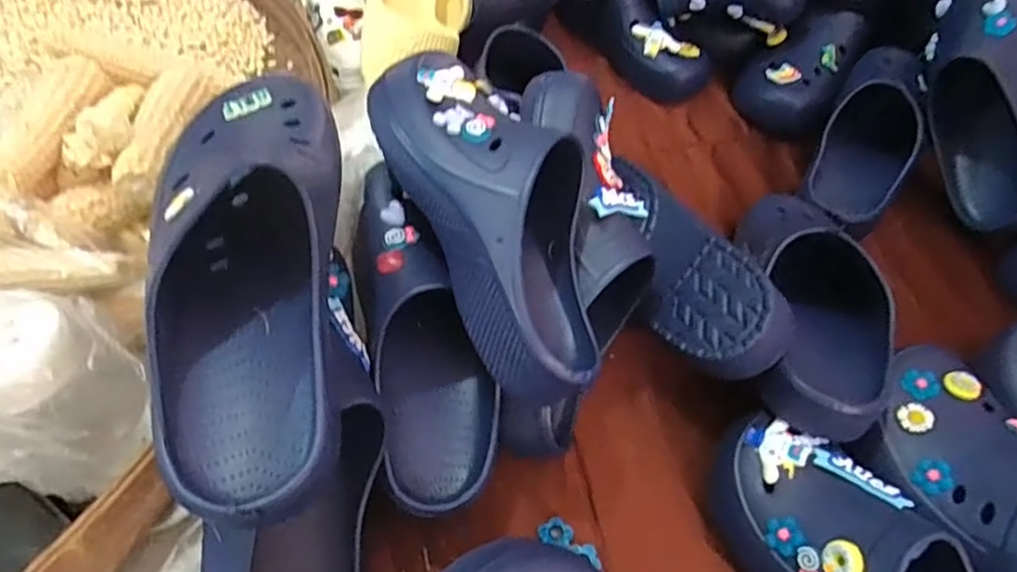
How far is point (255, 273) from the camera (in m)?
0.33
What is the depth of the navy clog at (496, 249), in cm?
43.7
